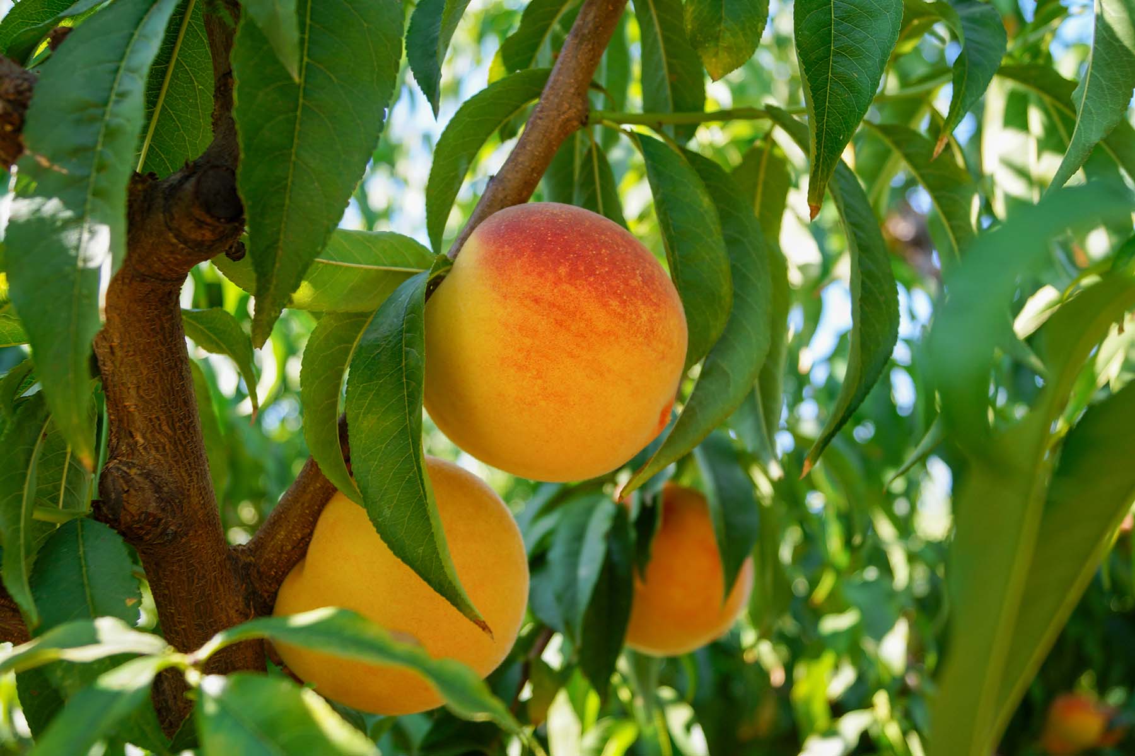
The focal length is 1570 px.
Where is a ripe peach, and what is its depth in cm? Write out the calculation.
Pixel: (553, 343)
Edge pixels: (544, 479), (564, 204)
Span in pixels = sqrt((564 - 544)^2 + (479 - 204)^2) = 276 px
True span: about 7.6 cm
Depth = focal length * true span / span in pixels = 1570 * 7.6 / 276 = 43.2 cm
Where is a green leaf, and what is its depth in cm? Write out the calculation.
Pixel: (401, 438)
Edge pixels: (384, 302), (482, 629)
Span in pixels = sqrt((482 - 384)^2 + (629 - 302)^2) = 341 px
True span: about 8.7 cm
Depth = focal length * true span / span in pixels = 1570 * 8.7 / 341 = 40.1 cm
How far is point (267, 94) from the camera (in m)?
0.36
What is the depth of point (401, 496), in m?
0.40
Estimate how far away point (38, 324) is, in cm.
32.5
